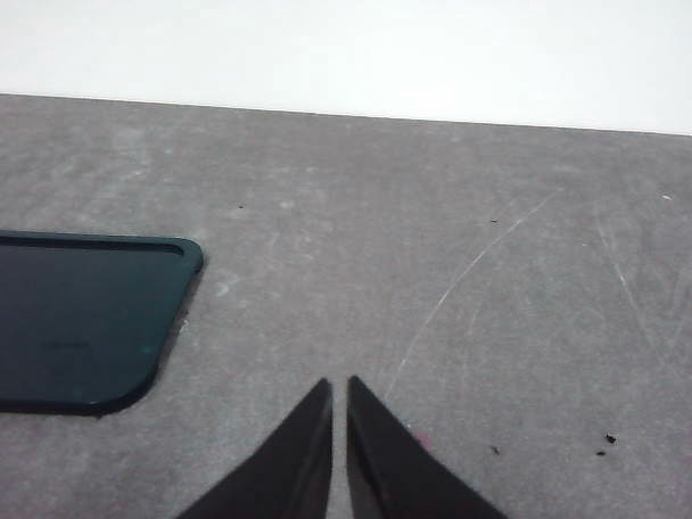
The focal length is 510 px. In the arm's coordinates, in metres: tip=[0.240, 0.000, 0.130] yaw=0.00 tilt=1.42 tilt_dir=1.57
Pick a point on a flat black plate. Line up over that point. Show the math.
Flat black plate: at (66, 324)
Going straight down, the gripper lands: below the picture
Offset right in the picture ≈ -0.160 m
Offset up in the picture ≈ 0.156 m
Picture right, in the arm's axes = (cos(yaw), sin(yaw)) = (cos(0.00), sin(0.00)) = (1.000, 0.000)
Picture up, in the arm's axes = (-sin(yaw), cos(yaw)) = (0.000, 1.000)
Move = offset right * picture right + offset up * picture up = -0.160 * (1.000, 0.000) + 0.156 * (0.000, 1.000) = (-0.160, 0.156) m
Target = tip + move = (0.240, 0.000) + (-0.160, 0.156) = (0.080, 0.156) m
Length of the move = sqrt((-0.160)^2 + 0.156^2) = 0.223 m
Lined up before the move (within 0.02 m)? 0.223 >= 0.02, so no
